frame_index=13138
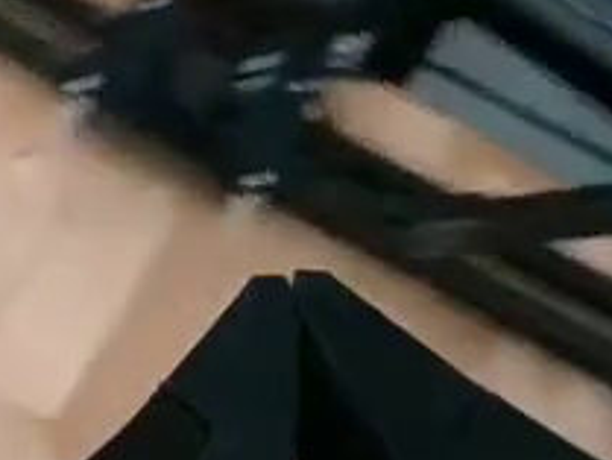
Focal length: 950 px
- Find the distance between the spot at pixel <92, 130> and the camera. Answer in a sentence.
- The spot at pixel <92, 130> is at a depth of 19.9 in.
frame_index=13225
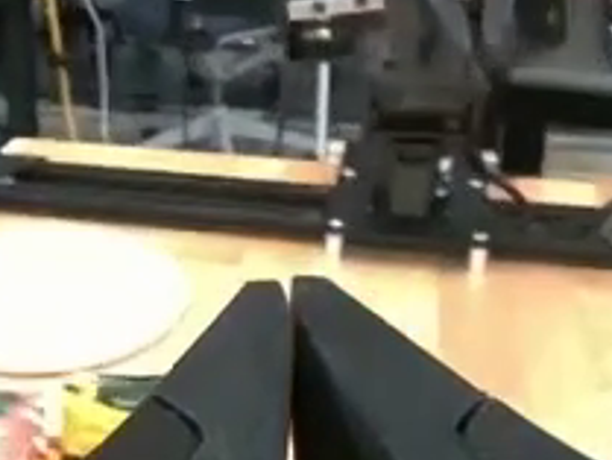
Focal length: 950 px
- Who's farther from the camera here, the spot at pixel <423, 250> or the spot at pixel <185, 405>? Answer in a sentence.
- Of the two, the spot at pixel <423, 250> and the spot at pixel <185, 405>, the farther is the spot at pixel <423, 250>.
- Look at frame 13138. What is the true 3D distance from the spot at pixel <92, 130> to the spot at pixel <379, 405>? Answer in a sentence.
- distance from the spot at pixel <92, 130> to the spot at pixel <379, 405> is roughly 17.7 in
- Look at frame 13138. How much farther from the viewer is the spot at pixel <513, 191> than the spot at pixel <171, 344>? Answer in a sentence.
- The spot at pixel <513, 191> sits deeper in the scene than the spot at pixel <171, 344>, by 7.4 in.
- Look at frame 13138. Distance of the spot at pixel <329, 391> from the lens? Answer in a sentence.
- The image puts the spot at pixel <329, 391> at a depth of 3.6 in.
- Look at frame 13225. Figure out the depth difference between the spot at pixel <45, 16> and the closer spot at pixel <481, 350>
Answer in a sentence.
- The spot at pixel <45, 16> is more remote from the camera than the spot at pixel <481, 350> by 62.5 in.
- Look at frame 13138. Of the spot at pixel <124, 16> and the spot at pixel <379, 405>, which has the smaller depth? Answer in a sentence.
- Of the spot at pixel <124, 16> and the spot at pixel <379, 405>, the camera is closer to the spot at pixel <379, 405>.
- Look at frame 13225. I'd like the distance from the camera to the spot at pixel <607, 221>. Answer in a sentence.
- The spot at pixel <607, 221> has a depth from the camera of 28.7 in.
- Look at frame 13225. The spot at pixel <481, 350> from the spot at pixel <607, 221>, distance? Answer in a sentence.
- The vector from the spot at pixel <481, 350> to the spot at pixel <607, 221> has a length of 7.0 in.
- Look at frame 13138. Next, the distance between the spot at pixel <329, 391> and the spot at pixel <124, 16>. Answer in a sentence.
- The segment joining the spot at pixel <329, 391> and the spot at pixel <124, 16> has a length of 19.2 in.
